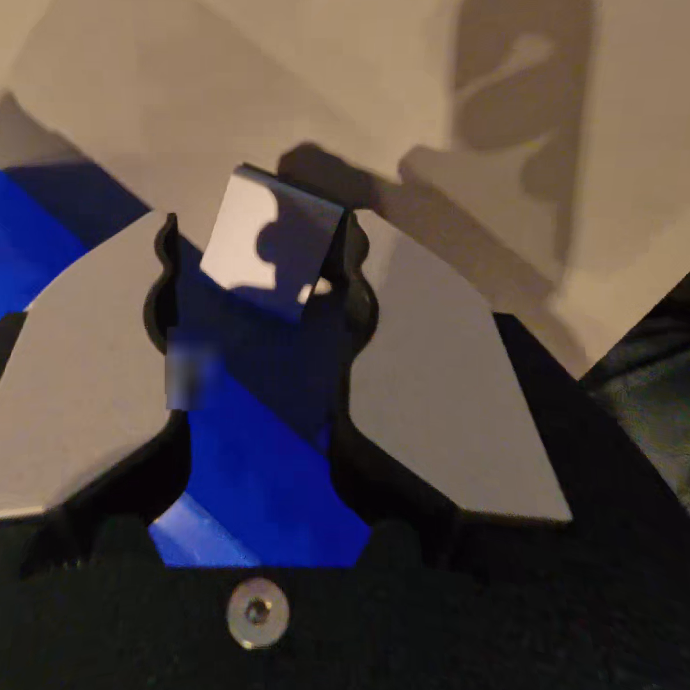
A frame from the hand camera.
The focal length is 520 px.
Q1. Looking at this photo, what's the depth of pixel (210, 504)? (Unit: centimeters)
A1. Around 16.6 cm

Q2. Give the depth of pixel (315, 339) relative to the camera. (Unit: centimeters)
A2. Around 24.4 cm

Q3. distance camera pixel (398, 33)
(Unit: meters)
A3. Around 0.199 m

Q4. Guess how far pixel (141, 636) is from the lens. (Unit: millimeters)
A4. Around 50 mm

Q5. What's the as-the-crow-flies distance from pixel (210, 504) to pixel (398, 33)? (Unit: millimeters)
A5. Around 192 mm

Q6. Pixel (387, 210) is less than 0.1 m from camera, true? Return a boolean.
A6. False

